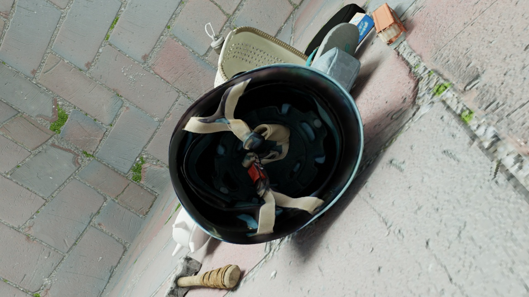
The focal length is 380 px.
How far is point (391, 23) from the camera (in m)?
0.684
